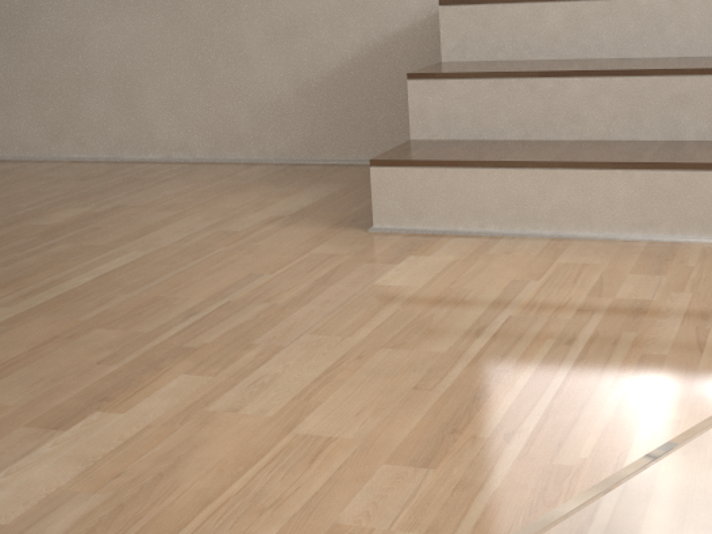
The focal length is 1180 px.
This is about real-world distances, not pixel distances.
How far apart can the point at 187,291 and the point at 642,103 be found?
1.02 meters

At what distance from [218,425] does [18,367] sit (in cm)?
42

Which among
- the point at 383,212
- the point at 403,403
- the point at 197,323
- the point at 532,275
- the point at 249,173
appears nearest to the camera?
the point at 403,403

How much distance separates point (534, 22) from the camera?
2723 mm

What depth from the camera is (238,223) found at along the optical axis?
8.60 feet

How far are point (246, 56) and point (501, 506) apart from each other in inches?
89.1

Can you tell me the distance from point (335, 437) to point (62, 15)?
7.92ft

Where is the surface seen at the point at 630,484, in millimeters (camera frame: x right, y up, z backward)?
(161, -126, -715)

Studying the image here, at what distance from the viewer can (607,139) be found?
2482 mm

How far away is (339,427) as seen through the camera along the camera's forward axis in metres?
1.48

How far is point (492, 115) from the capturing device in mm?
2566

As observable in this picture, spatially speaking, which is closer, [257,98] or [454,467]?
[454,467]

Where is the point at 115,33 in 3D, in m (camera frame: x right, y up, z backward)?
(-0.71, 0.69, -3.45)

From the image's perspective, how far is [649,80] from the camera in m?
2.42

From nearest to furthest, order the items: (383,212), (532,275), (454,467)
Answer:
(454,467) → (532,275) → (383,212)

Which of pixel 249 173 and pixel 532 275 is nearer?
pixel 532 275

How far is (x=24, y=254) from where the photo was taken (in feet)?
8.09

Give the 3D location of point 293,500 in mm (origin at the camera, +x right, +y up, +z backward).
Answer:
(-64, -242, -1304)

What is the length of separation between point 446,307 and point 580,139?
746 mm

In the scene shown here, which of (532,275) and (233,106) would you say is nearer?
(532,275)

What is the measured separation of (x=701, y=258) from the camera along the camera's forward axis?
210cm

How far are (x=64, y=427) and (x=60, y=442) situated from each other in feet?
0.16

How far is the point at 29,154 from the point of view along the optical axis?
3.68 metres
